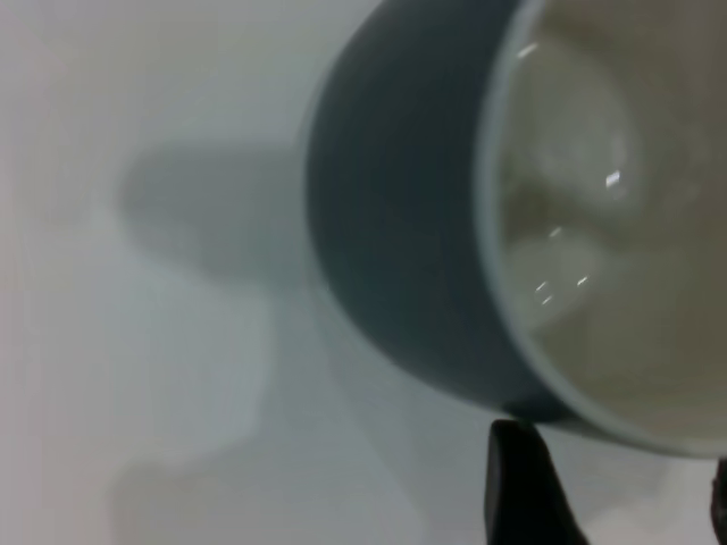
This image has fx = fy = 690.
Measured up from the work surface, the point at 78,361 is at 0.000 m.
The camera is 0.160 m above the work surface.
